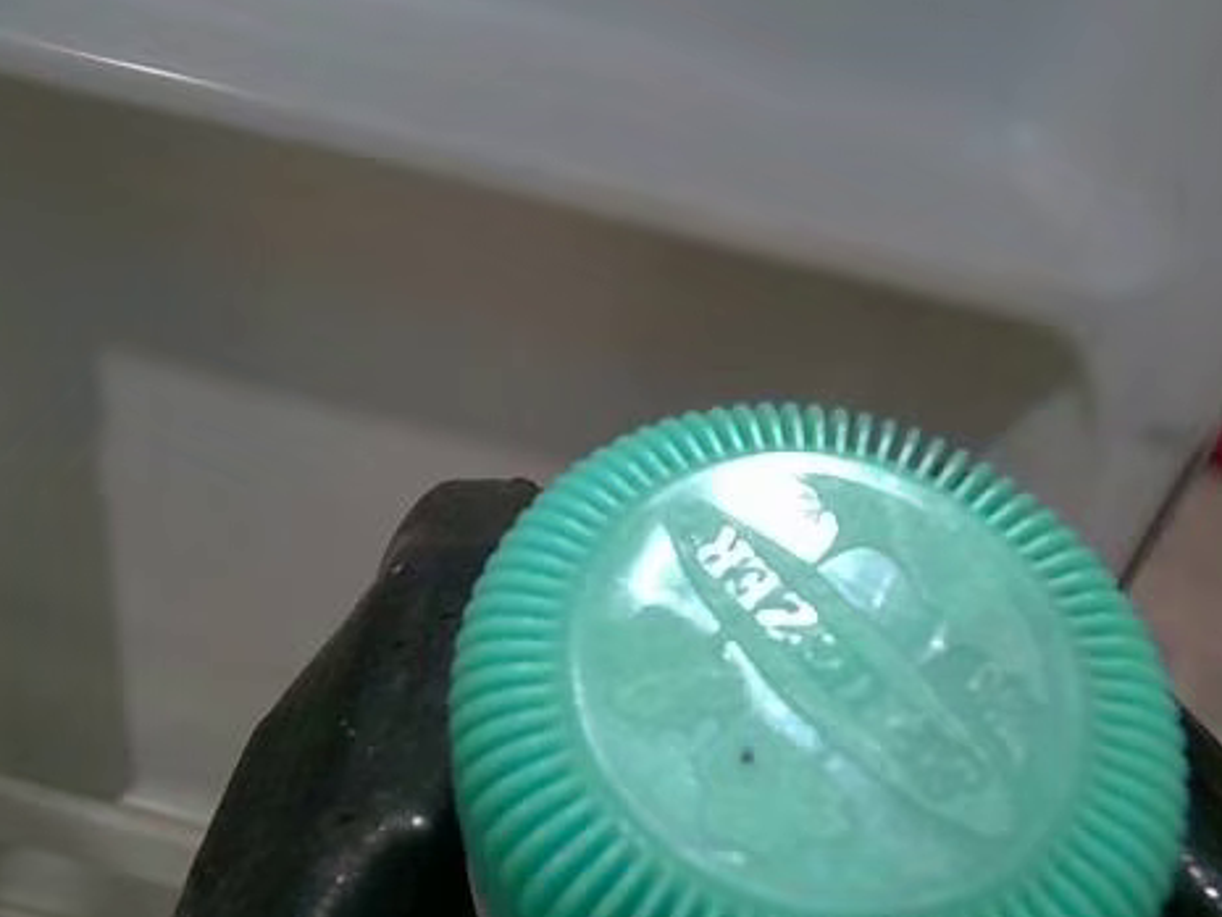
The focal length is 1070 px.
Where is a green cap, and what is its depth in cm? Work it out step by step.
Position in the image: (823, 781)
Edge pixels: (453, 743), (1181, 743)
Size in the image = 1181 − 453 = 728 px
Physical size ≈ 4.1 cm
Depth = focal length × physical size / size in the image = 1070 × 4.1 / 728 = 6.0 cm
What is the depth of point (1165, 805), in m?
0.059
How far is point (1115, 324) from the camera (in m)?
0.182
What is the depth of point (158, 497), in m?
0.317
